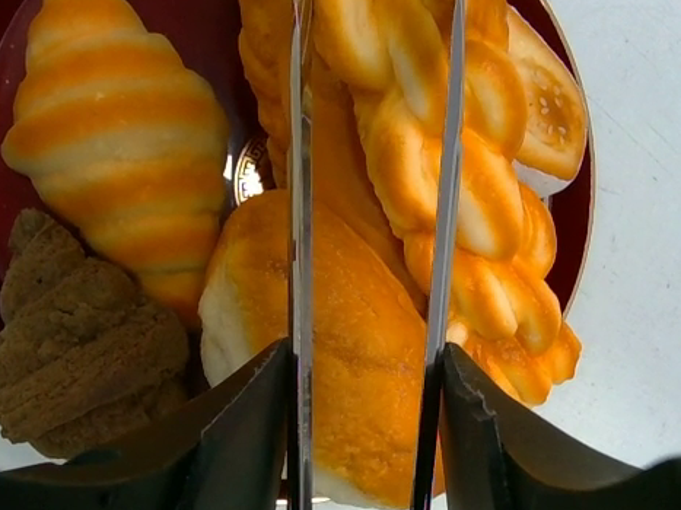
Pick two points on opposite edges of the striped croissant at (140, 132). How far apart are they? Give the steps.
Physical span ≈ 7.6 cm
Edge pixels: (60, 215), (196, 75)
Span in pixels = √((196 - 60)² + (215 - 75)²) = 195 px
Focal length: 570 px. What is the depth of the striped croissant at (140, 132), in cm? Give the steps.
Distance from the camera = focal length · physical span / span in pixels = 570 · 7.6 / 195 = 22.2 cm
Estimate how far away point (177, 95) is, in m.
0.22
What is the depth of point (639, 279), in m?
0.36
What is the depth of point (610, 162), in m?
0.34
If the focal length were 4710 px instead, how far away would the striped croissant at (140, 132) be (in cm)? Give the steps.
Distance from the camera = focal length · physical span / span in pixels = 4710 · 7.6 / 195 = 183.6 cm
